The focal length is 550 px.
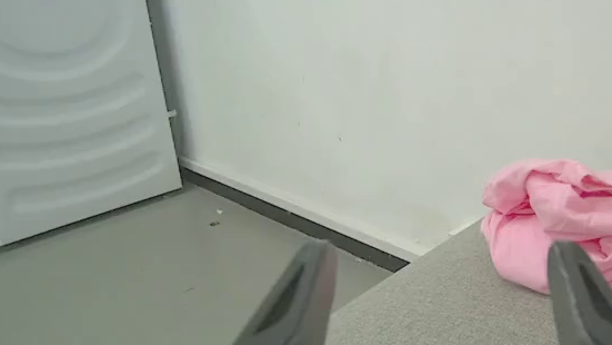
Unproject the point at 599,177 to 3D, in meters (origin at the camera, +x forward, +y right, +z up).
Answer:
(0.344, 0.197, -0.004)

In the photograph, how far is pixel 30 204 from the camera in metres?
1.43

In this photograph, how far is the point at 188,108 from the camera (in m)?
1.63

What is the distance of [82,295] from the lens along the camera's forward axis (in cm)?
125.8

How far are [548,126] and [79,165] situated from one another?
3.664ft

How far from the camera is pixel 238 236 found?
4.636 ft

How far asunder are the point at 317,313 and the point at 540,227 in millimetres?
324

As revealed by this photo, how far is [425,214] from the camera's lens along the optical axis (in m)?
1.03

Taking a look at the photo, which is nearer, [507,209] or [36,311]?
[507,209]

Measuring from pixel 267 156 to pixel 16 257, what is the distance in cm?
60.7

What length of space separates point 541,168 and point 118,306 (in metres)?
1.01

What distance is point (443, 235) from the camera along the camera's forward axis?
1.02 metres

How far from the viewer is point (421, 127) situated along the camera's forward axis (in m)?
0.97

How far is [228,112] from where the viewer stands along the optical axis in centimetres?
147.4

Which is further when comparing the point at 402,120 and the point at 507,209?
the point at 402,120

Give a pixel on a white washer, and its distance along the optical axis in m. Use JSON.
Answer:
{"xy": [31, 15], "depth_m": 1.315}

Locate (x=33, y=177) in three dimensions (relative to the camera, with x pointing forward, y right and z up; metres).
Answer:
(1.420, -0.583, -0.013)

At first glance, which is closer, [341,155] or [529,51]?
[529,51]
